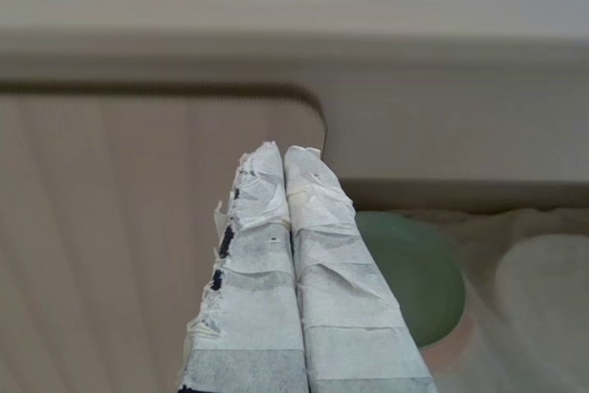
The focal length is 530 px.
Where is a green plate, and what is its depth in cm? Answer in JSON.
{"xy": [408, 247], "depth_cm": 67.9}
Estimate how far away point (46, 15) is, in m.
0.263
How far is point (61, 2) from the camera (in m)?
0.271
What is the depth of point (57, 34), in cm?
25.2
